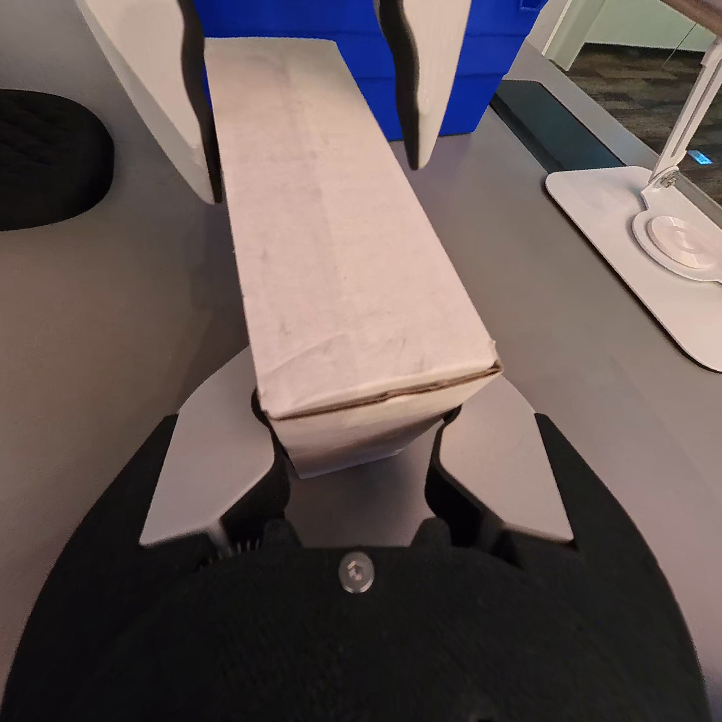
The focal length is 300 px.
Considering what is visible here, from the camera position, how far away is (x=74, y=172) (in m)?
0.194

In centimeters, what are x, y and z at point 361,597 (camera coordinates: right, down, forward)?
(0.0, 3.7, 4.7)

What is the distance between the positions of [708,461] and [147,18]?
1.053ft

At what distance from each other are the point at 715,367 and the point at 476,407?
0.253 m

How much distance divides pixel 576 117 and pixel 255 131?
476 mm

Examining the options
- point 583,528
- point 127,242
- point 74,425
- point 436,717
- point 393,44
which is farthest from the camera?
point 127,242

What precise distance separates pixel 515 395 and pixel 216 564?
89 mm

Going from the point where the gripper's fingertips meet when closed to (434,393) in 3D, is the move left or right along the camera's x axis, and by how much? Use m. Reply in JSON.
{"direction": "right", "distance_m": 0.018}

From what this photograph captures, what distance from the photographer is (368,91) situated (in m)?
0.243

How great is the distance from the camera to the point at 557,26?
224.0 cm

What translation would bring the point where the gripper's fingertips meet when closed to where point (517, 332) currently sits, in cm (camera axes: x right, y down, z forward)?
(11.0, -1.3, 6.4)

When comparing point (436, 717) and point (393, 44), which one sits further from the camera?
point (393, 44)

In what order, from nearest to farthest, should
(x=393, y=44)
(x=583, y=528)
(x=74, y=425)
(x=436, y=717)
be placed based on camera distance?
(x=436, y=717) → (x=583, y=528) → (x=393, y=44) → (x=74, y=425)

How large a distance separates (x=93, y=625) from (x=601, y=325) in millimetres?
290

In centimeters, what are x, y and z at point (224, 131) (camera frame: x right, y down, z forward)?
(-4.0, -6.7, 8.9)

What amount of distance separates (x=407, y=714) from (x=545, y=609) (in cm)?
2.5

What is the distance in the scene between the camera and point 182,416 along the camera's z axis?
0.286 ft

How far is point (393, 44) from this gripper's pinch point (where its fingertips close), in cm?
10.7

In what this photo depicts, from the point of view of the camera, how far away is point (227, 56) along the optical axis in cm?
10.8

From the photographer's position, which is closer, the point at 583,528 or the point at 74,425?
the point at 583,528

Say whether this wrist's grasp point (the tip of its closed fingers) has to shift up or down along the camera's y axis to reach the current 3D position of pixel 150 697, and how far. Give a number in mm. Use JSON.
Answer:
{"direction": "down", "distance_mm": 49}

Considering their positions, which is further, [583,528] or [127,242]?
[127,242]

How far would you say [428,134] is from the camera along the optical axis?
10.8cm

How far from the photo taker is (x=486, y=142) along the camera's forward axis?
0.317 meters

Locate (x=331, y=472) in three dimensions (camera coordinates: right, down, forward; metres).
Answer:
(-0.015, 0.056, 0.152)

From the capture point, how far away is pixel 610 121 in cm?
38.5

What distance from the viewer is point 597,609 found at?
0.049 m
